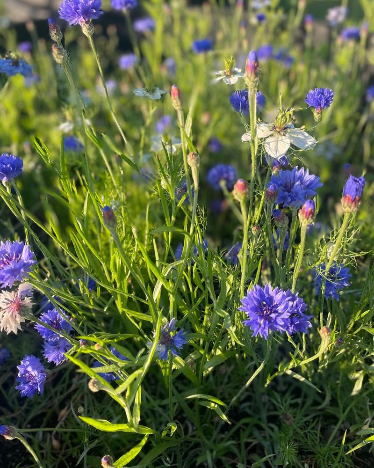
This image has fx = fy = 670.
Q: Is the white nigella flower at <282, 135> nearer than 100 centimetres to the camera or not?
A: Yep.
Q: Quick one: depth of the blue cornflower at <295, 186>? Answer in centimetres.
A: 56.3 centimetres.
Q: Kindly provide the distance between the white nigella flower at <282, 135> and the blue cornflower at <295, 186>. Answer in centimetres.
A: 4.4 centimetres.
